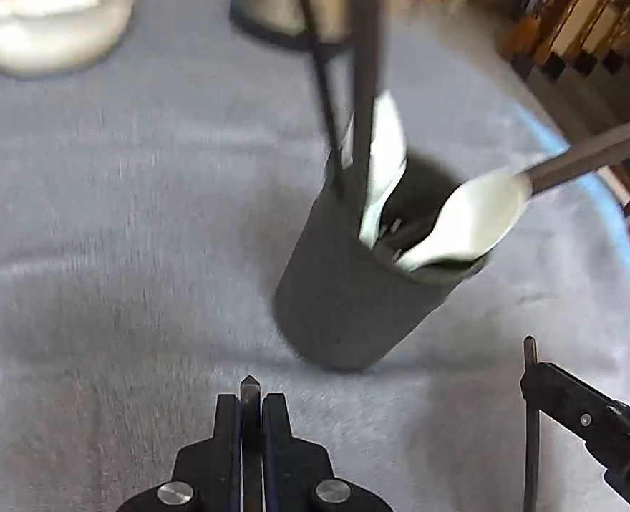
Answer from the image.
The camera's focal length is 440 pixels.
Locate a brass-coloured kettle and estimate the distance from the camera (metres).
The camera can't see the brass-coloured kettle from here.
